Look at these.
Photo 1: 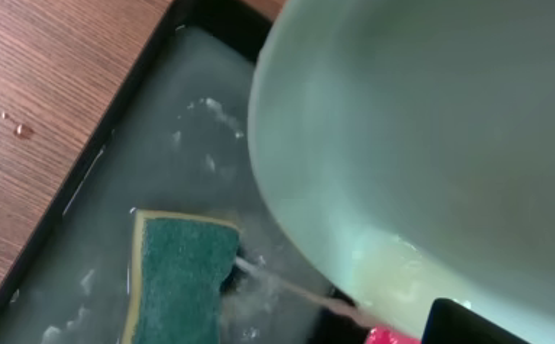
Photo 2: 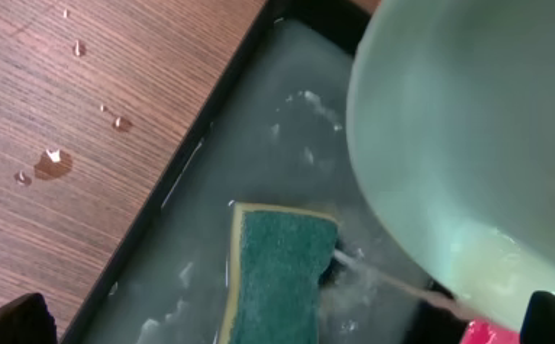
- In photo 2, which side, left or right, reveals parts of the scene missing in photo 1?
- Left.
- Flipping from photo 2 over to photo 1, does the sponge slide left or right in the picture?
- Left.
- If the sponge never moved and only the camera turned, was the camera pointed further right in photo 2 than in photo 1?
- No.
